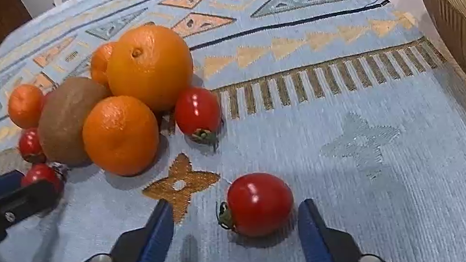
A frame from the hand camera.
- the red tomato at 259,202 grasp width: 2.8 cm
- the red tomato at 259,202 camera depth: 11.5 cm
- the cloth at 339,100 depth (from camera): 16.5 cm
